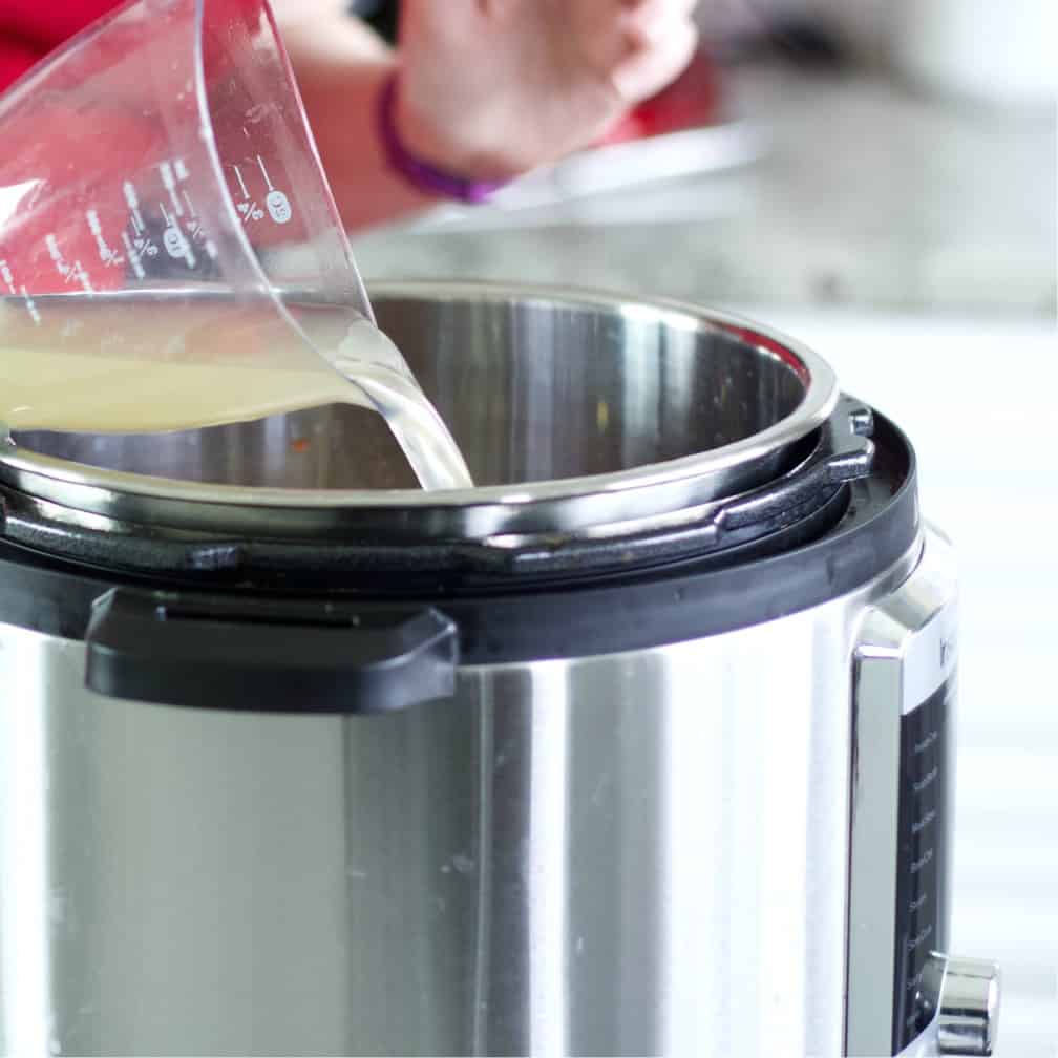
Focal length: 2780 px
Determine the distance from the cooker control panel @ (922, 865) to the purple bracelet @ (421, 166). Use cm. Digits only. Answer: 52.0
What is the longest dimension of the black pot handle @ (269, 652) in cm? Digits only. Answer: 9.3
